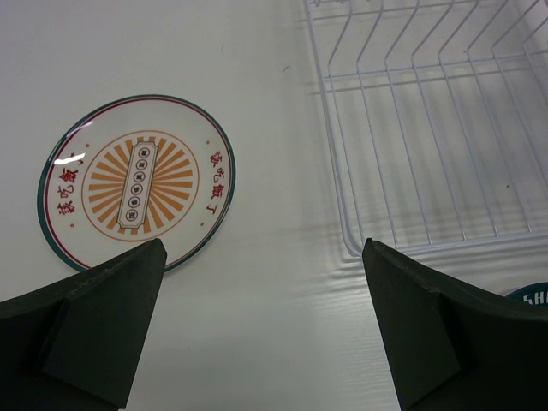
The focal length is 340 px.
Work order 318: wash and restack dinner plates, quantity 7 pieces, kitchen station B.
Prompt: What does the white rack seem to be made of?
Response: Coated metal wire

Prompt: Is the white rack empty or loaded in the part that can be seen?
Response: Empty

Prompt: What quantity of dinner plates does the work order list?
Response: The work order lists 7 pieces.

Prompt: Which object, the surface at <58, 313> or the teal-lettered plate at <533, 295>, has more distance to the camera?
Response: The teal-lettered plate at <533, 295>.

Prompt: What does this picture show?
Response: A round plate with an orange sunburst design and a white wire rack sit on a pale surface, with two dark gripper fingers in front and part of another dark-rimmed item at the right edge.

